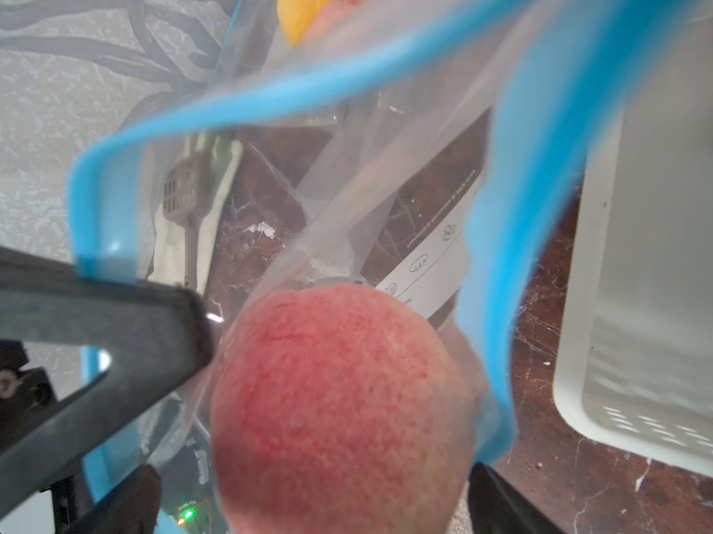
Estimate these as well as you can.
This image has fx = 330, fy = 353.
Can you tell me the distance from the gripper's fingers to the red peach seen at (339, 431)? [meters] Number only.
0.025

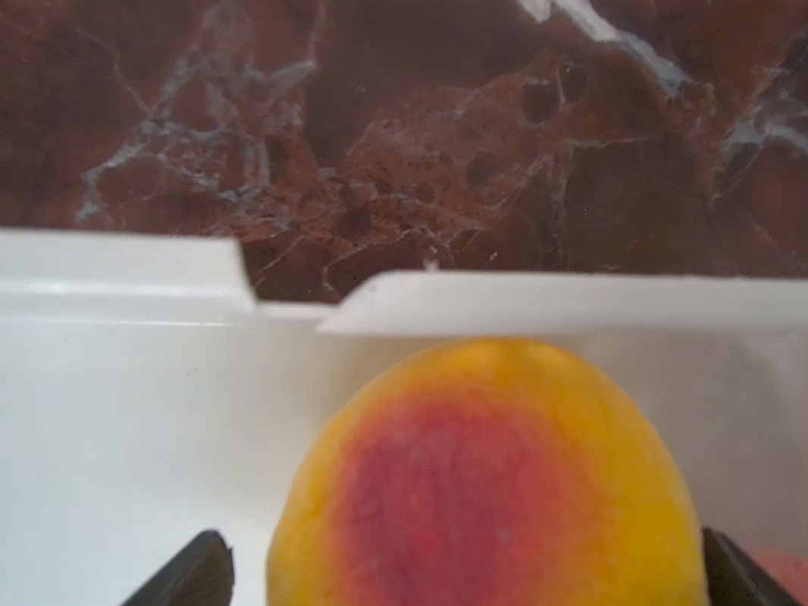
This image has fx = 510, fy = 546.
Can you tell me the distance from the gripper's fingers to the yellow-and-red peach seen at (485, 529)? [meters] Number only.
0.029

